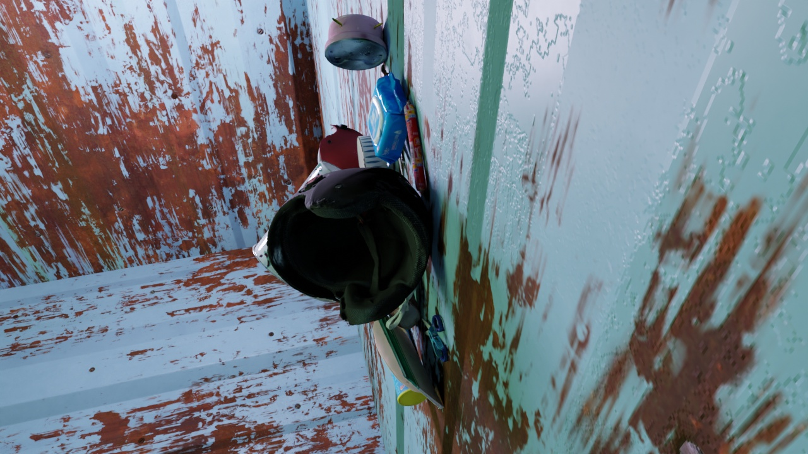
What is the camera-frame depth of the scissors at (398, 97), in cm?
113.2
